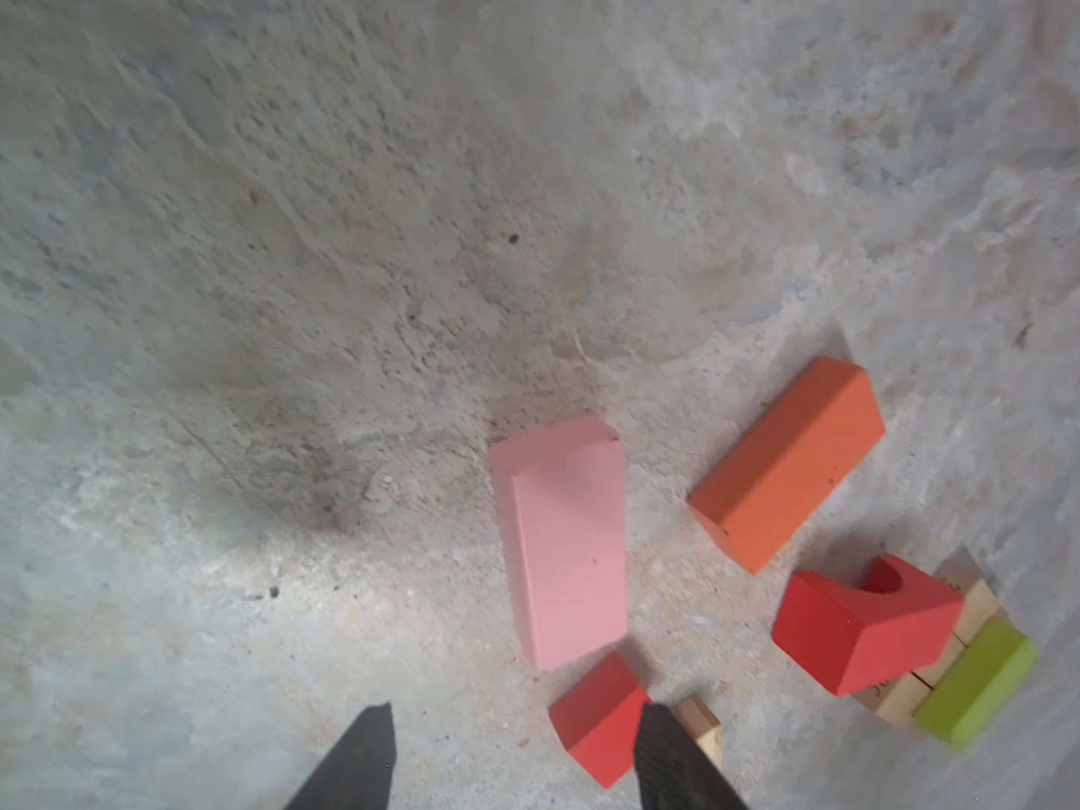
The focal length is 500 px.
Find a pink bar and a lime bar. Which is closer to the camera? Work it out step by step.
Pink bar: pixel (559, 481), depth ≈ 11.7 cm
Lime bar: pixel (982, 680), depth ≈ 23.9 cm
Depths: 11.7 < 23.9
Answer: pink bar
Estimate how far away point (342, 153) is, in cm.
9.2
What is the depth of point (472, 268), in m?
0.108
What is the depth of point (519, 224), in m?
0.108
